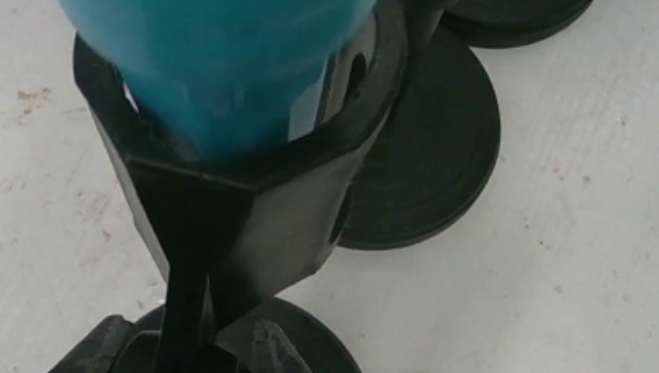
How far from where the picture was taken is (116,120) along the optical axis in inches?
3.35

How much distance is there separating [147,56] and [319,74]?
0.068 feet

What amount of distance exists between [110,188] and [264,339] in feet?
0.65

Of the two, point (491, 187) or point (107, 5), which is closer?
point (107, 5)

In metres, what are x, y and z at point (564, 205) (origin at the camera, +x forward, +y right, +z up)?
(0.321, 0.099, -0.009)

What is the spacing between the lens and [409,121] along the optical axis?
312mm

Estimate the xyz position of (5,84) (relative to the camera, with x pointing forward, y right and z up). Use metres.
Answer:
(0.312, -0.148, 0.048)

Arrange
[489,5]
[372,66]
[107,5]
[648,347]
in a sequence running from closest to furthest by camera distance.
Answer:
[107,5] < [372,66] < [648,347] < [489,5]

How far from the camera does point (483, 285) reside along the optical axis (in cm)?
30.5

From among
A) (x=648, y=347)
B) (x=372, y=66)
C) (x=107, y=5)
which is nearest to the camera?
(x=107, y=5)

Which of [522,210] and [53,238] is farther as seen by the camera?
[522,210]

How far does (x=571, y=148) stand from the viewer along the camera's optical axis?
0.33 m

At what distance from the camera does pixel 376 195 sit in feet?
0.99

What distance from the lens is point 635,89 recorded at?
34.3 cm

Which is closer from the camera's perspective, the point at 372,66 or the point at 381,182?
the point at 372,66

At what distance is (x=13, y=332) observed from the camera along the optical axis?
27.4 cm

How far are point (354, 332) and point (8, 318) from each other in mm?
144

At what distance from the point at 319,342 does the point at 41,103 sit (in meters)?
0.16

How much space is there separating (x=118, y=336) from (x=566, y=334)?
225 millimetres

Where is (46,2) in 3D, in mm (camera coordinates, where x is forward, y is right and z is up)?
(328, -134, 88)

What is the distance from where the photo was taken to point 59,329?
277 mm

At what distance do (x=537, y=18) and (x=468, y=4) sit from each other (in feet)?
0.10

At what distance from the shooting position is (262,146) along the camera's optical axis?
8.9 cm
